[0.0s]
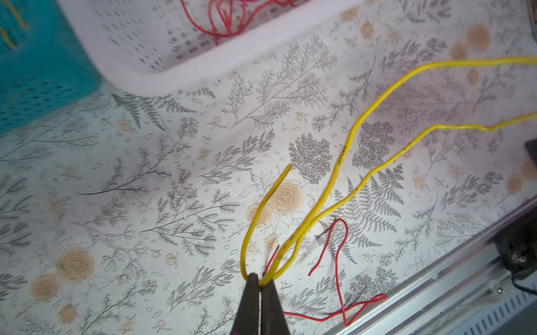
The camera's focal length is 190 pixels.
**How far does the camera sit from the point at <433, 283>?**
approx. 0.272 meters

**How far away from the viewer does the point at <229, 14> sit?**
approx. 0.228 meters

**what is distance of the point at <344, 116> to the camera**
approx. 0.254 meters

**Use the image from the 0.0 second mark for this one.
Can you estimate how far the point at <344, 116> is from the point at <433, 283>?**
approx. 0.260 meters

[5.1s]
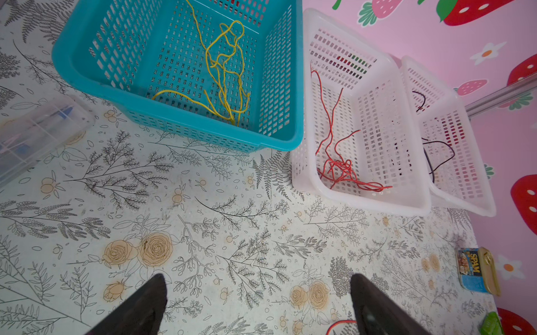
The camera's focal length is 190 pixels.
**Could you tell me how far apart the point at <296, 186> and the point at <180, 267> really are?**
approx. 0.211 meters

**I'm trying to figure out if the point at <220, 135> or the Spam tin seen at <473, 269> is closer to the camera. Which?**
the point at <220, 135>

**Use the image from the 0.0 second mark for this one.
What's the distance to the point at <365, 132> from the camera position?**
approx. 0.257 meters

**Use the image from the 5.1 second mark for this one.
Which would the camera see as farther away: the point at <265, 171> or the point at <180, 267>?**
the point at <265, 171>

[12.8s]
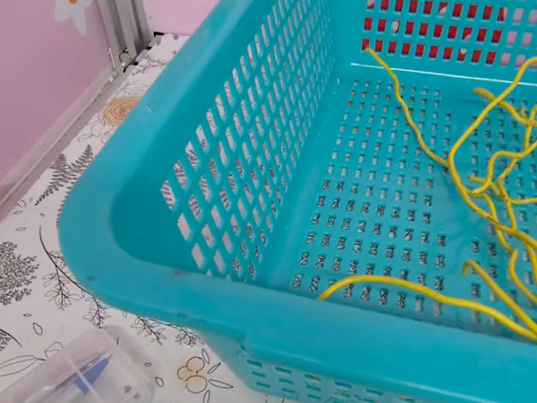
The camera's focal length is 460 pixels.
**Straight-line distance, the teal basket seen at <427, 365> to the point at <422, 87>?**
approx. 0.315 meters

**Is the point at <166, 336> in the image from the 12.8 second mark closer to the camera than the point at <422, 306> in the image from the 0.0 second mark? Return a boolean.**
true

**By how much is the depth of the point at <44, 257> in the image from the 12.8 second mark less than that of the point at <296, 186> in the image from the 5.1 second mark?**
0.076 meters

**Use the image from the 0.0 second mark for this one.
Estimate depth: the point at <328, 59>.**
approx. 0.250 meters

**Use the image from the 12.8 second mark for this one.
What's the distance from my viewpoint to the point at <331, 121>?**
approx. 0.344 meters

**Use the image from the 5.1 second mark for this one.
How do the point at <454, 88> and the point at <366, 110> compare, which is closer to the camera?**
the point at <366, 110>

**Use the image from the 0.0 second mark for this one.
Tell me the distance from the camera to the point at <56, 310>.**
approx. 0.219 meters

